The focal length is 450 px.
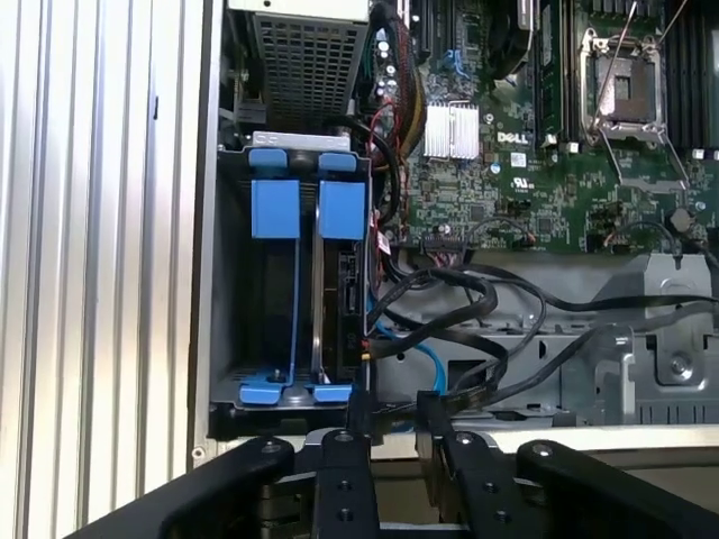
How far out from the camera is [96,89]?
33.8cm

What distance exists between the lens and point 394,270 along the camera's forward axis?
340 mm

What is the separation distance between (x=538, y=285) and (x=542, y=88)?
161mm

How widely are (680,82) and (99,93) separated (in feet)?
1.578

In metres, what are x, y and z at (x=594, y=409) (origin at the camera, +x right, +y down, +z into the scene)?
(0.127, 0.072, 0.237)

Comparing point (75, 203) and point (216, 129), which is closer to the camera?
point (216, 129)

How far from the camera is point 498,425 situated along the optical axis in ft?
0.723

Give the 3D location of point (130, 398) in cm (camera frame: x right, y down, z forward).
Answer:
(-16.8, 9.0, 32.5)

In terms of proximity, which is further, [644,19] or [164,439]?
[644,19]

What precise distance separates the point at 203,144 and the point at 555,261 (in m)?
0.302

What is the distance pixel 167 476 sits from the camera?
1.061 ft

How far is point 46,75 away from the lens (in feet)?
1.088

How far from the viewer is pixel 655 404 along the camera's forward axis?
0.912 ft

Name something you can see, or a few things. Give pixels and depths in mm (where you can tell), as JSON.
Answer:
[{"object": "disk", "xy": [346, 290], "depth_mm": 204}, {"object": "blue carrier", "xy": [343, 209], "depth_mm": 201}, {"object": "blue wire", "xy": [439, 375]}]

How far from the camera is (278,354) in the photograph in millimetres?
334

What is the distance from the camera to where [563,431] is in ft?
0.646

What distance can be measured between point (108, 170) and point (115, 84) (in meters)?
0.068

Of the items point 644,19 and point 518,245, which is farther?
point 644,19
